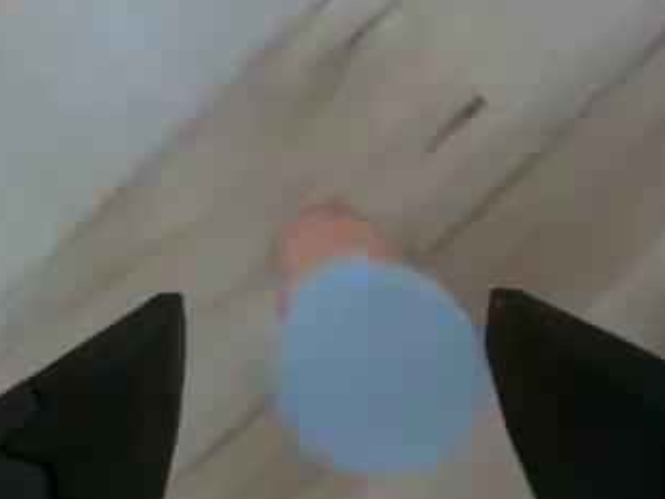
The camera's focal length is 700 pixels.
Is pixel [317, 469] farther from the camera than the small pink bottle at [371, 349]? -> yes
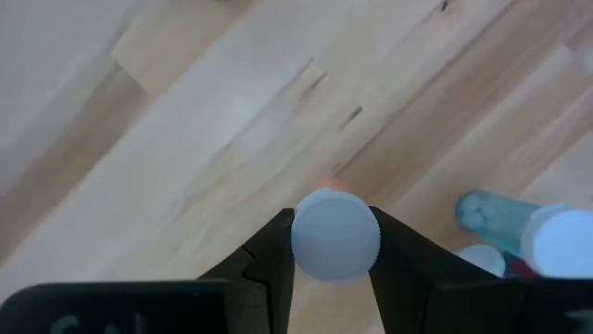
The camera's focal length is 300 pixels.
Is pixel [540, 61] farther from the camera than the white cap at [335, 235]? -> yes
